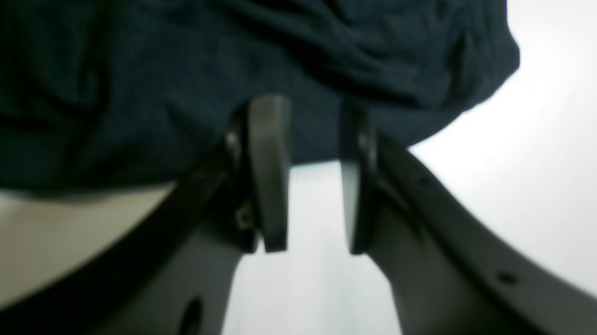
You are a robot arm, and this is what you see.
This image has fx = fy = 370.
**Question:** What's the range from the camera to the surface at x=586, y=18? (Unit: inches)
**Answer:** I'd estimate 7.7 in.

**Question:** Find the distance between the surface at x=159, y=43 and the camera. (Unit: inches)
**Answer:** That's 6.0 in.

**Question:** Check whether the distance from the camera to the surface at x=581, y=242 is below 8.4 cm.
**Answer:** No

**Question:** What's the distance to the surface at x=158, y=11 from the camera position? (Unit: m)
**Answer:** It's roughly 0.152 m from the lens.

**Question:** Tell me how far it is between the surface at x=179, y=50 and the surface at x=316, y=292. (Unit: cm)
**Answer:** I'd say 12.3 cm.

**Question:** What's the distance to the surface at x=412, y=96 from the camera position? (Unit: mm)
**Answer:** 173 mm, roughly.

